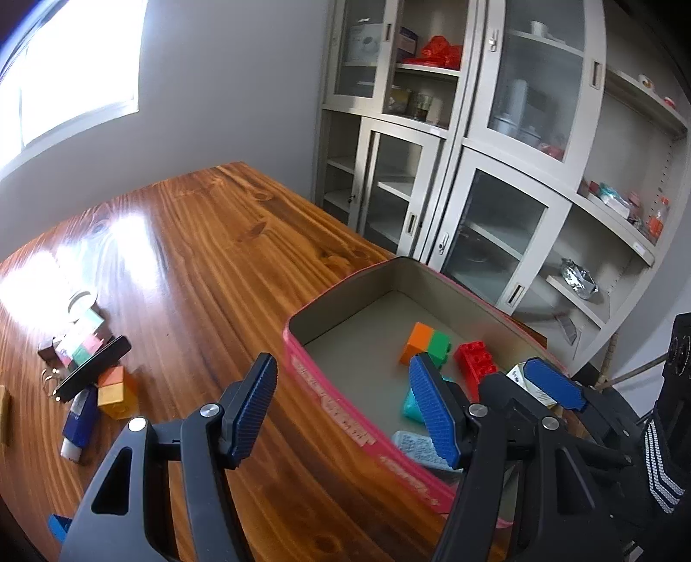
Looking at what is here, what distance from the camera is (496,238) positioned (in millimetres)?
886

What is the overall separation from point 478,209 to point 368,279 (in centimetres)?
85.7

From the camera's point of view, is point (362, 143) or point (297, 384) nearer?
point (297, 384)

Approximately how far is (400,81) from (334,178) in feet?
2.494

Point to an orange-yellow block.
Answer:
[116, 389]

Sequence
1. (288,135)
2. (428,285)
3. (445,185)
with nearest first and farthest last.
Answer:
1. (428,285)
2. (445,185)
3. (288,135)

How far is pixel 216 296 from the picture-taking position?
29.6 cm

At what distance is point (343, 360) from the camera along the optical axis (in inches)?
9.95

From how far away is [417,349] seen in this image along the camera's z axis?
0.771 ft

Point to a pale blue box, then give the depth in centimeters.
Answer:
[421,447], 16.8 centimeters

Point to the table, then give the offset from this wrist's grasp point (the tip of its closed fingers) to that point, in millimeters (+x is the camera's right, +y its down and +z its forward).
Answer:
[207,268], offset (-183, -63, 202)

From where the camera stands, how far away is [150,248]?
354mm

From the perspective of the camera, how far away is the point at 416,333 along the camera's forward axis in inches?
9.70

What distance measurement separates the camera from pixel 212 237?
388 millimetres

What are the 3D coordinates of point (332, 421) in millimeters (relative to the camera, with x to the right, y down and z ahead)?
(-7, 113, 206)

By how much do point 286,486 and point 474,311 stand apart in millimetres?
253

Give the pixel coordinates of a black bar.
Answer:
(93,374)

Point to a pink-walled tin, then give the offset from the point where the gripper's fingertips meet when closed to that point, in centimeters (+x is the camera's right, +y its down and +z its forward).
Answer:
[328, 402], offset (-0.9, 5.1, 5.8)

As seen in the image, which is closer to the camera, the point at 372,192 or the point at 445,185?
the point at 445,185

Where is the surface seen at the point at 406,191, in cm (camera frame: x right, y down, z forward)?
(31.5, -46.8, 118.7)

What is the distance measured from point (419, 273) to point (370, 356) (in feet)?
0.378

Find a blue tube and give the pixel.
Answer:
(80, 422)

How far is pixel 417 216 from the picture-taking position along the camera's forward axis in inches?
42.86
